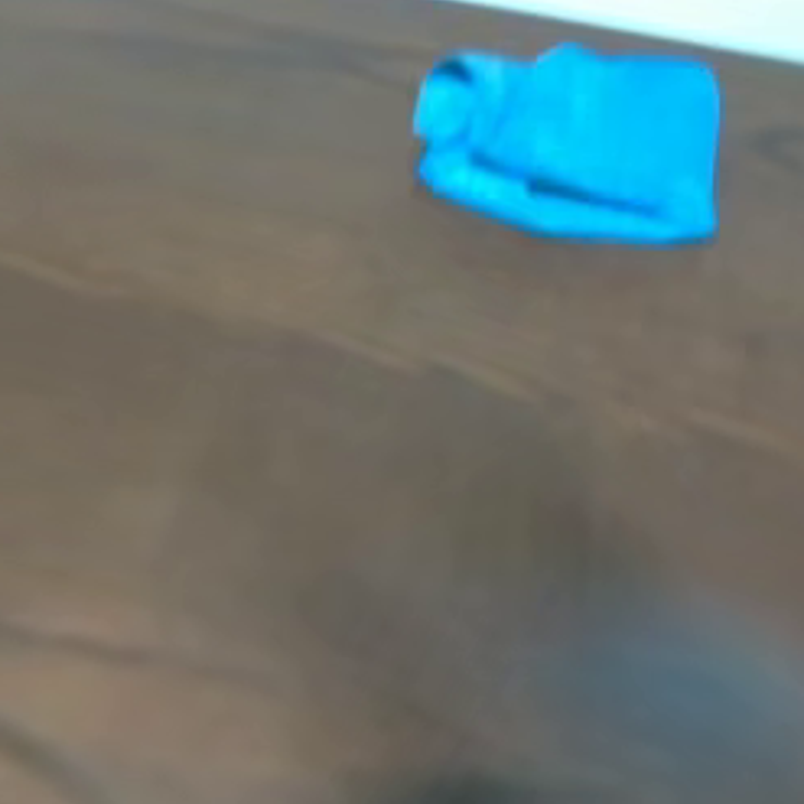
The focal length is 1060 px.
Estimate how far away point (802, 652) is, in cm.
43.4
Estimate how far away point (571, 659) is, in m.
0.433
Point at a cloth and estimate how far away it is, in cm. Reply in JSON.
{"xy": [571, 138], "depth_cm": 60.0}
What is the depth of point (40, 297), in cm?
56.6
